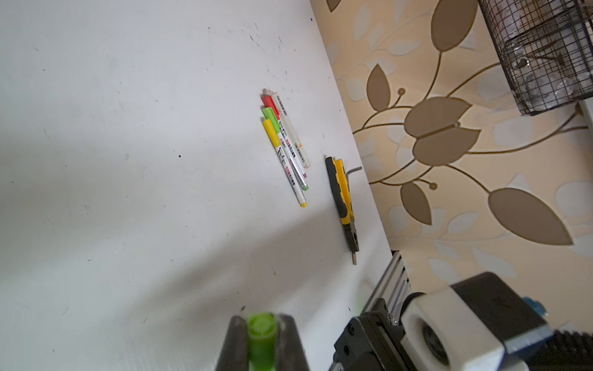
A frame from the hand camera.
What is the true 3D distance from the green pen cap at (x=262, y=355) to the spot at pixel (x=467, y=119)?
About 70.9 cm.
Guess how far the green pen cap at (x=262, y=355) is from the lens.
About 9.0 cm.
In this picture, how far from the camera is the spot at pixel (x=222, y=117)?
About 33.8 cm.
